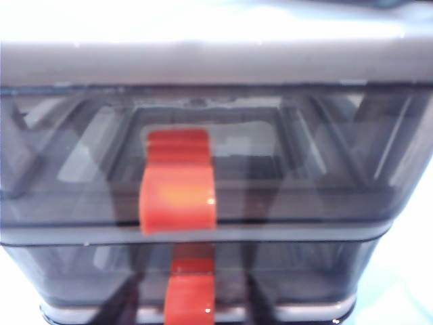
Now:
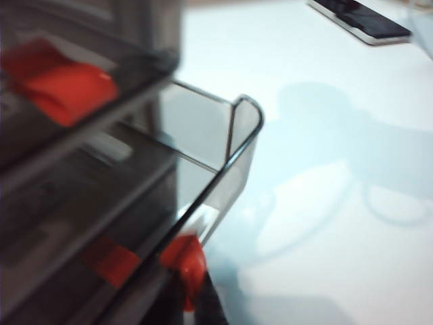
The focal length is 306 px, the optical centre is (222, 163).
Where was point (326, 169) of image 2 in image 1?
out of view
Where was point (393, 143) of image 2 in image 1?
out of view
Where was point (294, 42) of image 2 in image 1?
out of view
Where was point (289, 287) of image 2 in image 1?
out of view
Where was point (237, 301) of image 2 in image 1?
out of view
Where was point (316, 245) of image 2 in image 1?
out of view
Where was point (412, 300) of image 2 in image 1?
out of view
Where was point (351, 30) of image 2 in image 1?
out of view
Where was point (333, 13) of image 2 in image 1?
out of view
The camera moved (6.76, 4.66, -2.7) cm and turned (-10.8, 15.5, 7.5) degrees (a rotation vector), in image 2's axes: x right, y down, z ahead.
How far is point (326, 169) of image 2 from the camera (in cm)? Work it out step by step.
Match in image 1: out of view, so can't triangulate
Depth by eye ~ 22.9 cm
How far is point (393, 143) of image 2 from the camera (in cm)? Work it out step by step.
Match in image 1: out of view, so can't triangulate
Depth by eye ~ 25.4 cm
